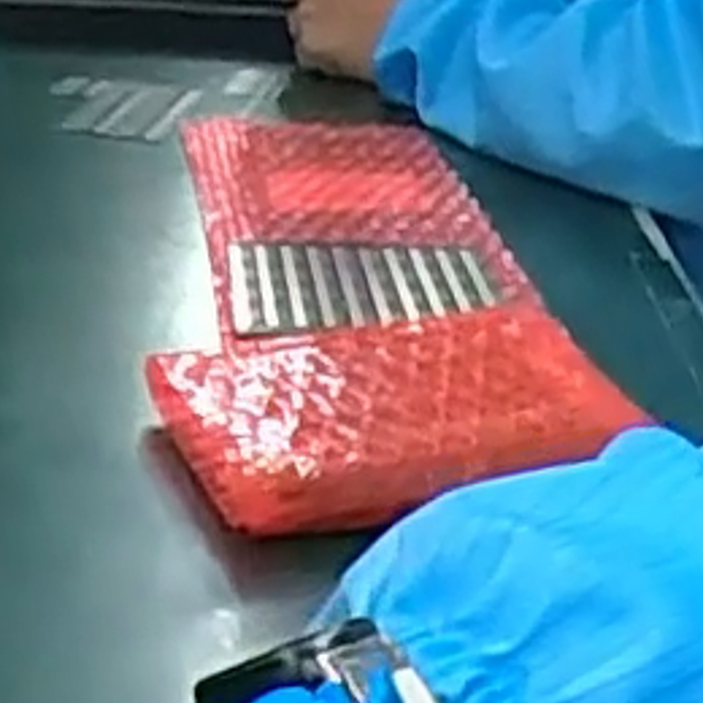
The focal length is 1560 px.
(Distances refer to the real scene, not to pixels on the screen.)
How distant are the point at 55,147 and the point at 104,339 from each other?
209mm

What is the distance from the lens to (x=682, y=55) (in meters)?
0.649

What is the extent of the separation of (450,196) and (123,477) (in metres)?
0.276

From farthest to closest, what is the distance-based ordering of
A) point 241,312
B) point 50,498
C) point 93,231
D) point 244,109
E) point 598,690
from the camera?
point 244,109 > point 93,231 > point 241,312 > point 50,498 > point 598,690

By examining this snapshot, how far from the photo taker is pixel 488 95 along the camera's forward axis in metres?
0.737

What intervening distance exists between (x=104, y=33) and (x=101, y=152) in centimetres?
20.8

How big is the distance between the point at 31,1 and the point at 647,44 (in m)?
0.420

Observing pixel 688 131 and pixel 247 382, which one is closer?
pixel 247 382

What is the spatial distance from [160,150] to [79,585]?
37.2cm

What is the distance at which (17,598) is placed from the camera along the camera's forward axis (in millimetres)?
387

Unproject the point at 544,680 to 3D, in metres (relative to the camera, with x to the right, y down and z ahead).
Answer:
(0.033, 0.056, 0.265)

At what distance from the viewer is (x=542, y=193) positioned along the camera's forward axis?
721 millimetres

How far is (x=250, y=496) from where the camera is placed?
410mm

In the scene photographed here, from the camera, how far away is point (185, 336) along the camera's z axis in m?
0.540

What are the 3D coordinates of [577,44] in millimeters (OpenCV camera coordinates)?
(102, -139, 704)

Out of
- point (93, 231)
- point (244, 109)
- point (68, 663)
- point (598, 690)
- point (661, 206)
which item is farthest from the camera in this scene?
point (244, 109)

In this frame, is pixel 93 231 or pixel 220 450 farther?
pixel 93 231

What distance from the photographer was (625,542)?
28.3 cm

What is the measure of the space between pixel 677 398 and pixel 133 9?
42.7cm

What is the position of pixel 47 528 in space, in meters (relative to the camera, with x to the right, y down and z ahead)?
(-0.081, 0.047, 0.415)

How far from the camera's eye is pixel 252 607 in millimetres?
398

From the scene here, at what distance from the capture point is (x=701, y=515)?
28.9 cm
